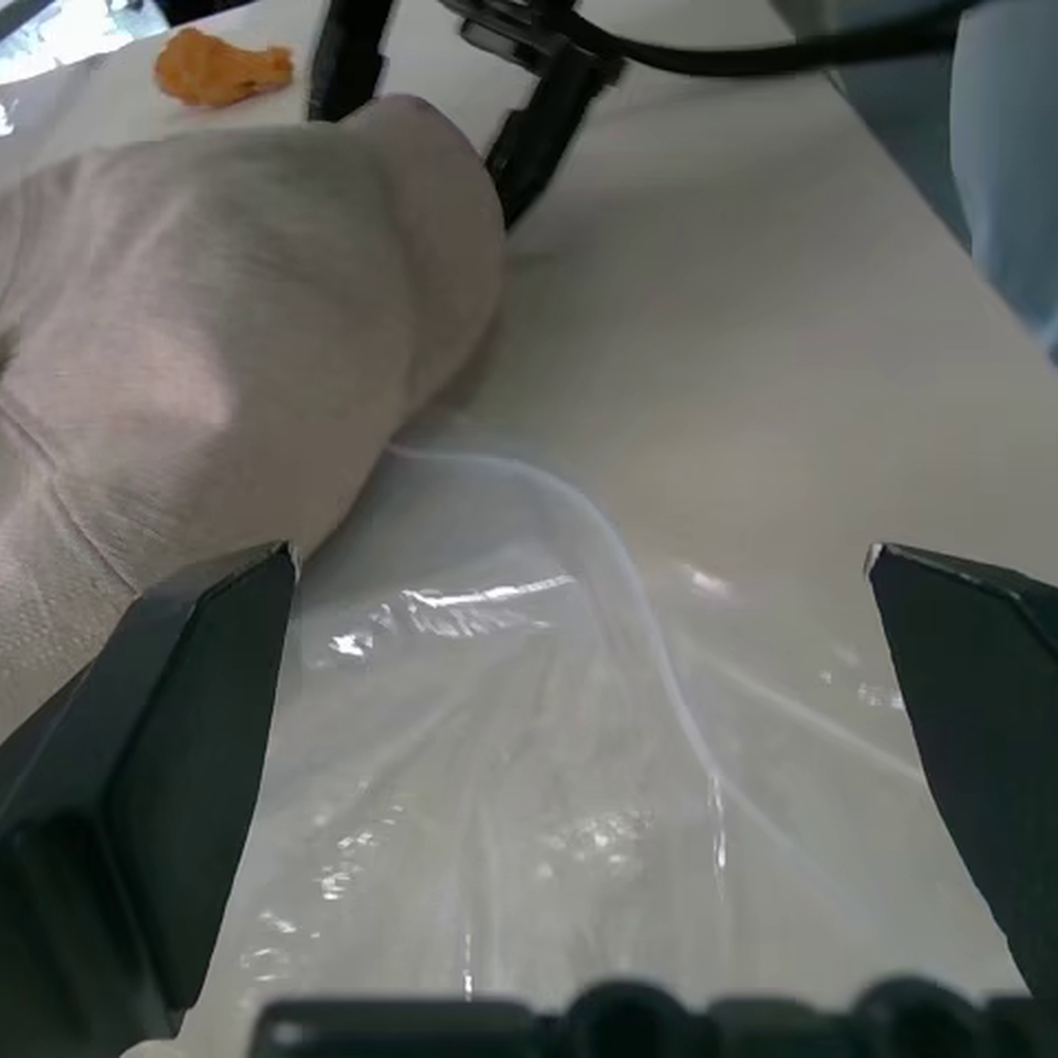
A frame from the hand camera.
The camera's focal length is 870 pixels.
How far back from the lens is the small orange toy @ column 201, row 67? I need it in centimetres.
40.1
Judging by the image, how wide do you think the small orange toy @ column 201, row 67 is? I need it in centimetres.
2.8
